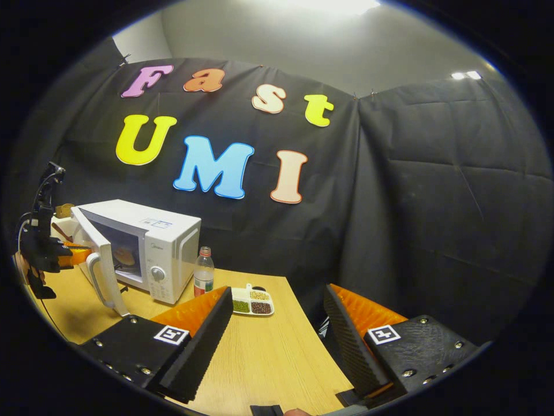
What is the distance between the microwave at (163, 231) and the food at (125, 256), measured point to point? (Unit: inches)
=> 9.2 inches
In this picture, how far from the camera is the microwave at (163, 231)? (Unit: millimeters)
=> 396 millimeters
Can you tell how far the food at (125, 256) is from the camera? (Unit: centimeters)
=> 42.7 centimeters
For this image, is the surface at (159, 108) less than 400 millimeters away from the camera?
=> no
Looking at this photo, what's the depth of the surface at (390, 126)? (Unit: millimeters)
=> 668 millimeters
